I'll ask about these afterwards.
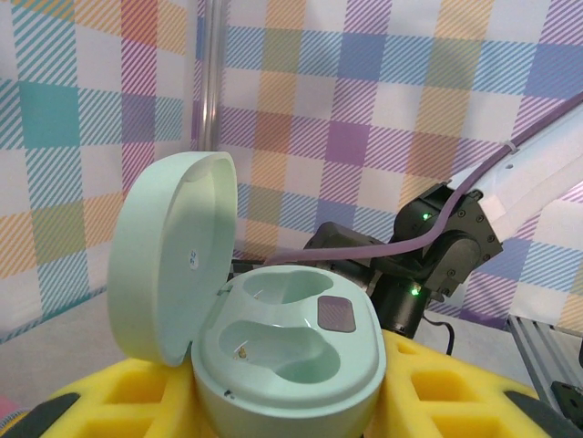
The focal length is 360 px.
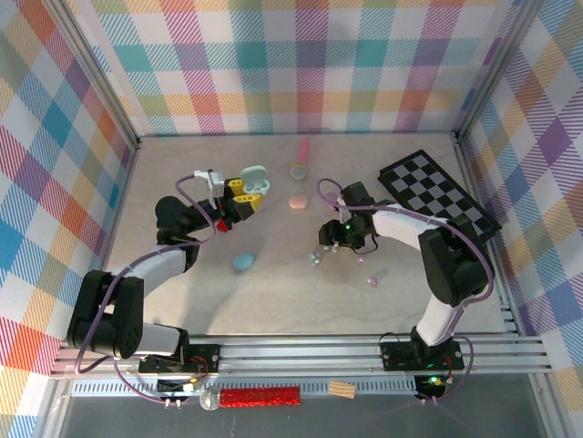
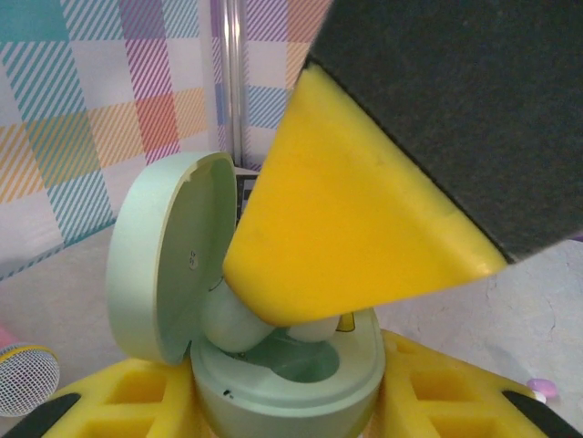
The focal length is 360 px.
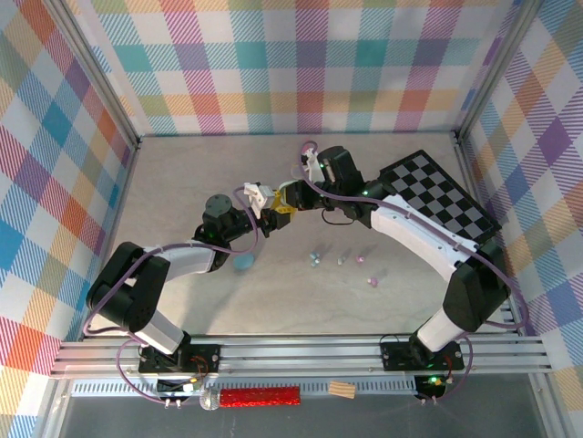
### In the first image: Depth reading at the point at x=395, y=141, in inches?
Roughly 29.3in from the viewpoint.

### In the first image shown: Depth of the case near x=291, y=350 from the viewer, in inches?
It's 2.9in away.

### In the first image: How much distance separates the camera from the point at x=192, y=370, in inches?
About 2.7in.

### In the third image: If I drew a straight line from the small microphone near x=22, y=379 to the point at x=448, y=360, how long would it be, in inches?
It's about 12.5in.

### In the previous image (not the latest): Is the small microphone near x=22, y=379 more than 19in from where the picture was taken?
No

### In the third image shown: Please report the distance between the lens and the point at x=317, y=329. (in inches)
2.7in.

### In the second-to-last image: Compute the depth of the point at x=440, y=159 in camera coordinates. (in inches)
About 1.5in.

